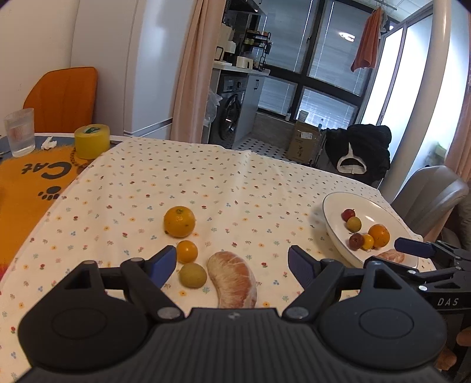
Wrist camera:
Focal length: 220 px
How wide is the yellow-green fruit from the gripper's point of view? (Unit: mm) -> ~29 mm
